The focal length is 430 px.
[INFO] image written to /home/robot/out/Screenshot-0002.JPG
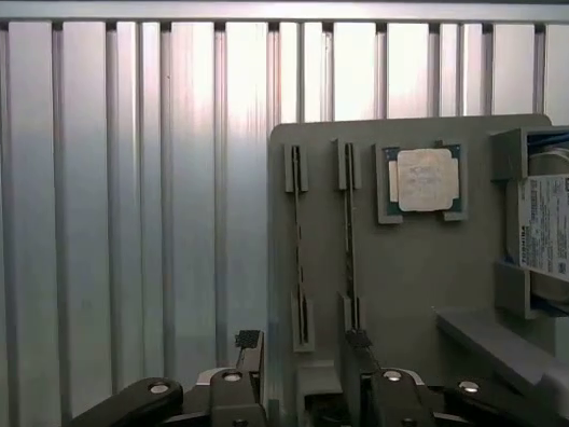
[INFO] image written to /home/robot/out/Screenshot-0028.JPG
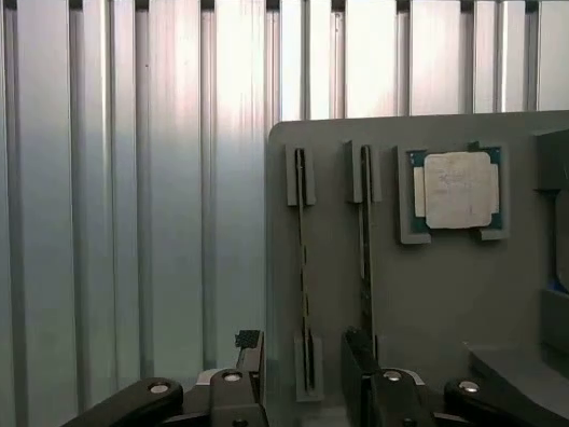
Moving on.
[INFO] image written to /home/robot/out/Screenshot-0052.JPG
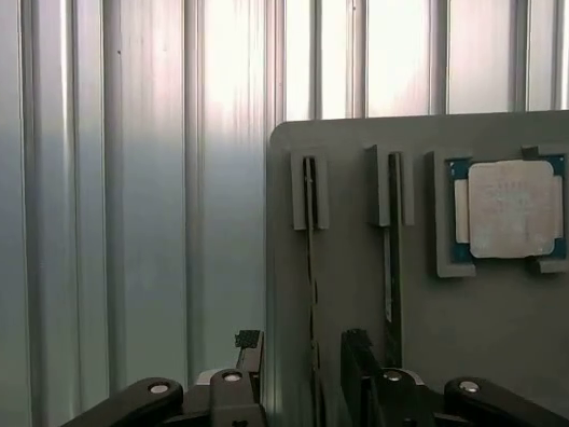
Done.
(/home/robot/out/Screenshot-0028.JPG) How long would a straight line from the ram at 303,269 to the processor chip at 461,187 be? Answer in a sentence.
Going straight from the ram at 303,269 to the processor chip at 461,187 covers 10.1 cm.
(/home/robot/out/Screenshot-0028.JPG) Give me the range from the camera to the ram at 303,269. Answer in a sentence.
The camera depth at the ram at 303,269 is 24.7 cm.
